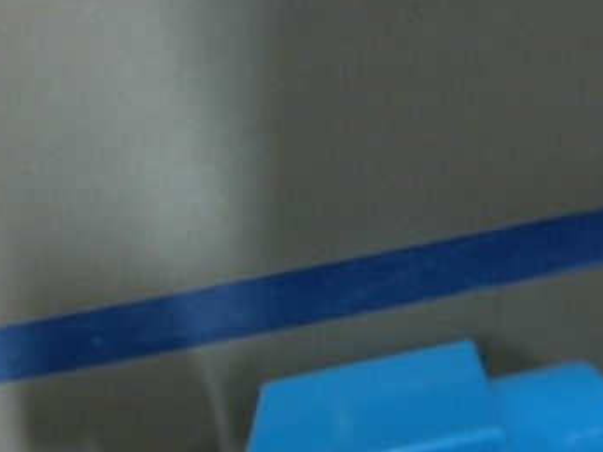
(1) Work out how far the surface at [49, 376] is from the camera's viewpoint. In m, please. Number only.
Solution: 0.146
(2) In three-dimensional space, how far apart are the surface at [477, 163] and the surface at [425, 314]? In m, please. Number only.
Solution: 0.028
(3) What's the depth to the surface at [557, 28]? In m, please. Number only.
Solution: 0.123
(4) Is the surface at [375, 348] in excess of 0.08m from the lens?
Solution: yep
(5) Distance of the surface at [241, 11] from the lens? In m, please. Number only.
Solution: 0.127
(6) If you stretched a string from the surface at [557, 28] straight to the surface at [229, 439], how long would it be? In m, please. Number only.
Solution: 0.090
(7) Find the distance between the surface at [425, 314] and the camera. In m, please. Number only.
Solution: 0.138
